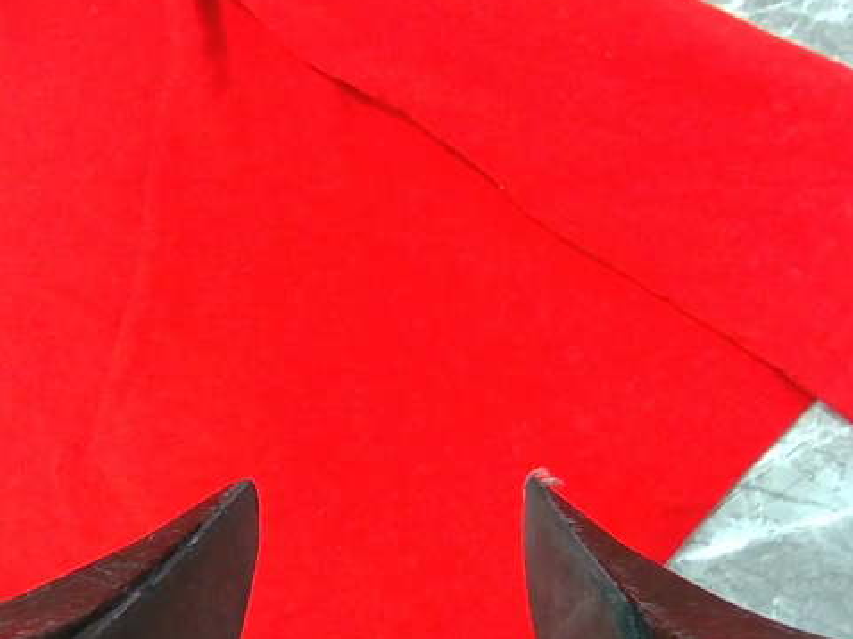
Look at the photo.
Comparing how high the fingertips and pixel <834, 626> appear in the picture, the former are higher.
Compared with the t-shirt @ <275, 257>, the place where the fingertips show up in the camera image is lower.
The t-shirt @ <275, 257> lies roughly 6.6 inches from the fingertips.
